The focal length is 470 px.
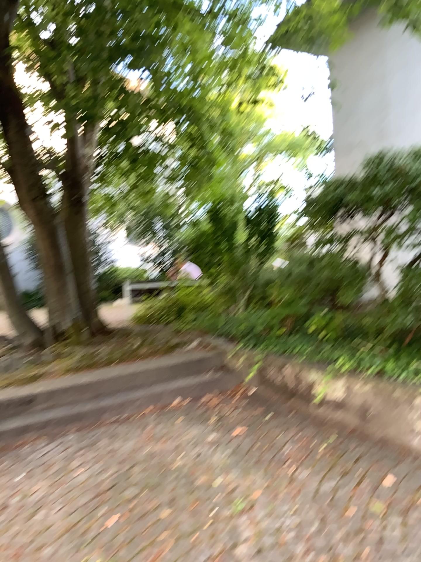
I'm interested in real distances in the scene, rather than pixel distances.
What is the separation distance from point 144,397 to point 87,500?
1.53 meters

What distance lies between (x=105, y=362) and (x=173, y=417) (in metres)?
1.28

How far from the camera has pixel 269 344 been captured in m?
4.32

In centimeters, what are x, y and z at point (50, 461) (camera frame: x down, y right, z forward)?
(121, -103, 302)

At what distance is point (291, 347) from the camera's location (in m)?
4.13

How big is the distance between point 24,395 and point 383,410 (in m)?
2.81

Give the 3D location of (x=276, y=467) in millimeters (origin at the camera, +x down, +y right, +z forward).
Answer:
(1090, 378, 2635)

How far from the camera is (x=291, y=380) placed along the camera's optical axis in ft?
13.7

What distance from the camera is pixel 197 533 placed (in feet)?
6.90

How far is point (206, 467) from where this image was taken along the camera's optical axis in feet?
8.93

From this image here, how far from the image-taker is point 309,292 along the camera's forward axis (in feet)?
15.3

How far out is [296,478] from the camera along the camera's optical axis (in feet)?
8.18

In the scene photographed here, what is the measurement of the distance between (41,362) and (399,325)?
3357mm

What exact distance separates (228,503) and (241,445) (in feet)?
2.14

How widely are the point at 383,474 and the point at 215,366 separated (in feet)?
7.71

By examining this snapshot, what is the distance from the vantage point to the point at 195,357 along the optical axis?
15.2ft

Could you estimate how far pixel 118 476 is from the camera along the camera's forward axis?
8.96 ft

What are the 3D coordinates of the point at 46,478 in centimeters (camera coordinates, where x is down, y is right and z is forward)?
(122, -98, 279)
